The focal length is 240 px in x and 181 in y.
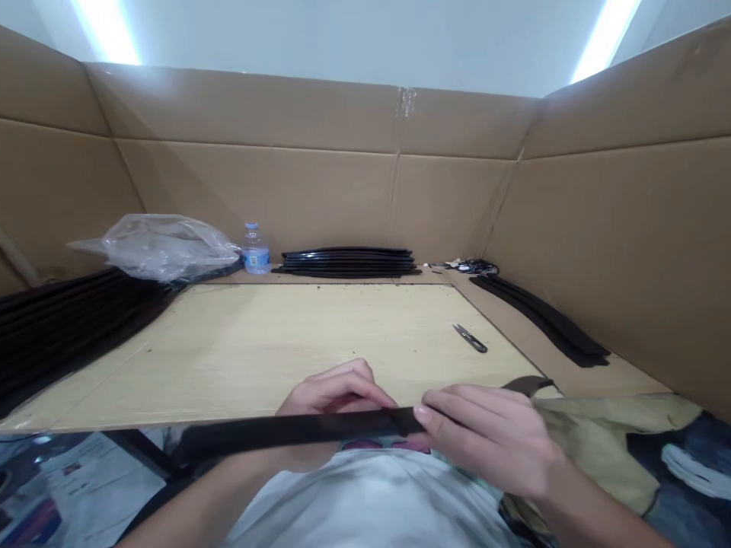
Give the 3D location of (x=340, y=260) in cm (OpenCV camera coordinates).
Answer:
(-7.7, -5.8, 75.1)

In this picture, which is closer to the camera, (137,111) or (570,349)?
(570,349)

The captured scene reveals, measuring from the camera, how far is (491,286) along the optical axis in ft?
2.307

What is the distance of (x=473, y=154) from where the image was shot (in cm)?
68.2

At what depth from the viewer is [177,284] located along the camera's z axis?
2.076ft

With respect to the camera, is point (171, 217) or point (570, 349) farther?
point (171, 217)

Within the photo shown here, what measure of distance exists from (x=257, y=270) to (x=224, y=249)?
0.155m

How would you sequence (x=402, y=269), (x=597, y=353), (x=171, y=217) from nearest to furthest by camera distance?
(x=597, y=353) → (x=171, y=217) → (x=402, y=269)

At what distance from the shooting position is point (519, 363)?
1.353 feet

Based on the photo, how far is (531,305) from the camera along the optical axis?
59.3 cm

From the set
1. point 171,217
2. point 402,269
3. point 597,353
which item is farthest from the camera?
point 402,269

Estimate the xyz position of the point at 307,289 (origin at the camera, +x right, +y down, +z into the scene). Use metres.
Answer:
(-0.159, 0.056, 0.655)

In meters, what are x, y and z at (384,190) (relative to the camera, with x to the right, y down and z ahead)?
(0.055, -0.334, 0.720)

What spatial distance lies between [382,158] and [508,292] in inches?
23.74

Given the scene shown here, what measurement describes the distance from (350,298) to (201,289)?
1.289 ft

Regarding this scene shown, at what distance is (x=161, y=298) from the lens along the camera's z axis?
57.1 cm

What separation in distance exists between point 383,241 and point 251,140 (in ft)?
1.687

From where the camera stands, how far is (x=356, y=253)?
2.514 feet

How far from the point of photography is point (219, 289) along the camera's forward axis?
0.638 metres

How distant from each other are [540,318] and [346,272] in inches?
20.49

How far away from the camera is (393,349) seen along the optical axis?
0.436 m

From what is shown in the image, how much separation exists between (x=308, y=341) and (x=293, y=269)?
356 mm

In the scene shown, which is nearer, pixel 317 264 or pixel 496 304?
pixel 496 304
